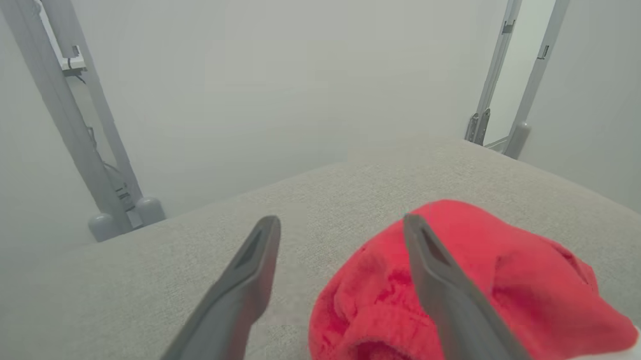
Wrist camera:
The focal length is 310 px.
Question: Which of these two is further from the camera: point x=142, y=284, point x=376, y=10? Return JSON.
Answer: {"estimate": "point x=376, y=10"}

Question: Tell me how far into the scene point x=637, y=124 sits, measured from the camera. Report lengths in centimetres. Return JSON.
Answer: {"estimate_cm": 60.7}

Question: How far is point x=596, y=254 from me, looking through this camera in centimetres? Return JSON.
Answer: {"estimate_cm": 28.8}

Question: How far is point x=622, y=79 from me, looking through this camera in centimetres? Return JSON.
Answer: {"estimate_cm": 60.7}

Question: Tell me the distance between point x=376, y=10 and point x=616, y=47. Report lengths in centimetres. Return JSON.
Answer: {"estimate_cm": 51.7}

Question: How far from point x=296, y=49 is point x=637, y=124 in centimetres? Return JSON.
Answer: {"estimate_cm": 73.4}

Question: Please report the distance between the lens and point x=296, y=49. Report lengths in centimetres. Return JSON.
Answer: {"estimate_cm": 58.7}

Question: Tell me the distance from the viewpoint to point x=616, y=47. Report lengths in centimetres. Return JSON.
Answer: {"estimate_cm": 60.0}

